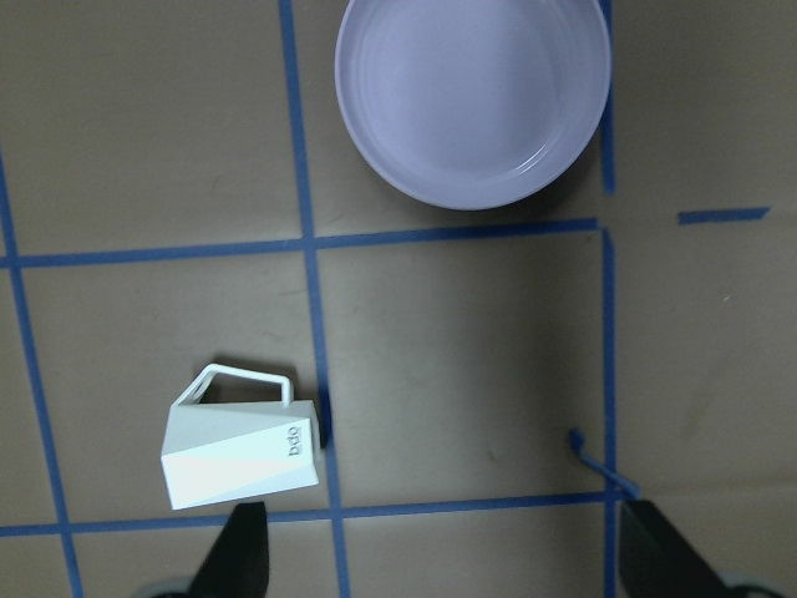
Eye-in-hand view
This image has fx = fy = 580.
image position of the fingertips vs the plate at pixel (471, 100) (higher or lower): lower
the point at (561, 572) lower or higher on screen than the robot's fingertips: lower
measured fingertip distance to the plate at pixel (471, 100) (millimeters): 351
